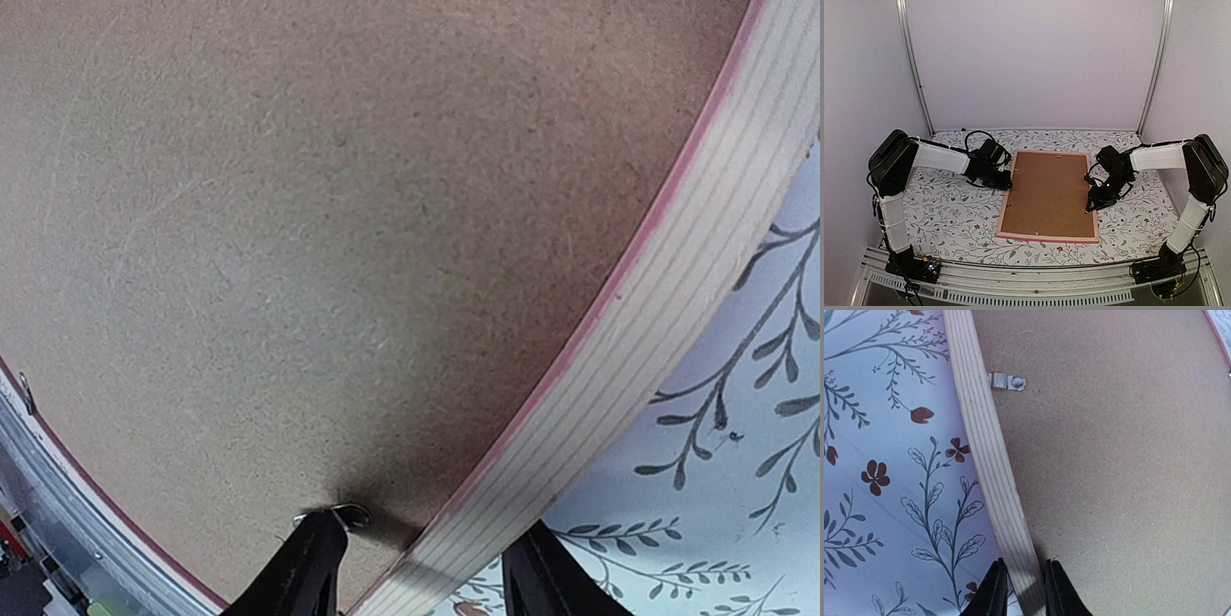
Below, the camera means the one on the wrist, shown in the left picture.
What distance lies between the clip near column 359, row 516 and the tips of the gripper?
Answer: 1.5 cm
